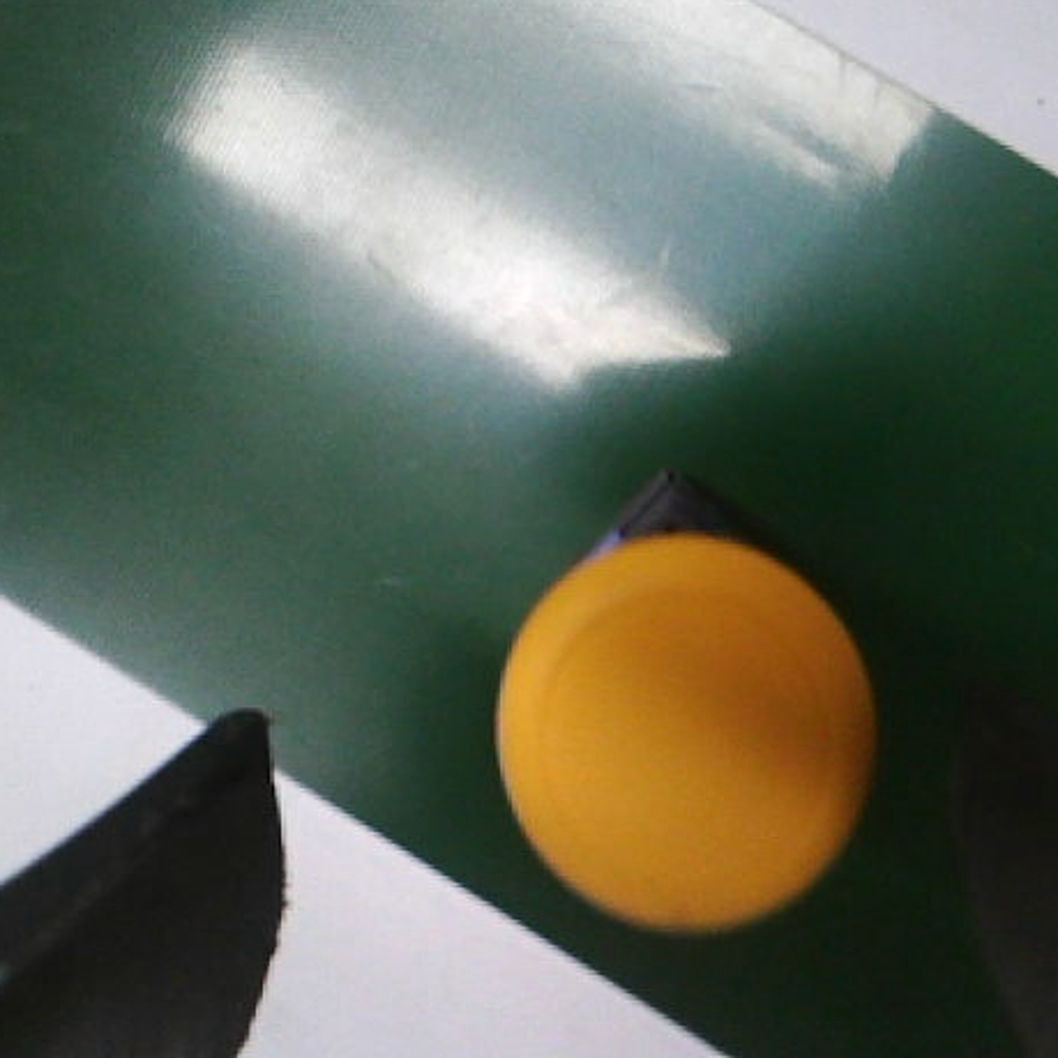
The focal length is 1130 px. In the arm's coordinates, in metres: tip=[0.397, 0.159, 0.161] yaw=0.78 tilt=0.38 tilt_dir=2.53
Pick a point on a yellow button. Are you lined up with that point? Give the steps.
Yellow button: at (688, 718)
Where the gripper would land: (627, 787)
Offset right in the picture ≈ 0.006 m
Offset up in the picture ≈ 0.009 m
Picture right, in the arm's axes = (cos(yaw), sin(yaw)) = (cos(0.78), sin(0.78)) = (0.711, 0.703)
Picture up, in the arm's axes = (-sin(yaw), cos(yaw)) = (-0.703, 0.711)
Move = offset right × picture right + offset up × picture up = 0.006 × (0.711, 0.703) + 0.009 × (-0.703, 0.711) = (-0.002, 0.011) m
Target = tip + move = (0.397, 0.159) + (-0.002, 0.011) = (0.395, 0.170) m
Length of the move = √((-0.002)² + 0.011²) = 0.011 m
Lined up (within 0.02 m)? 0.011 < 0.02, so yes
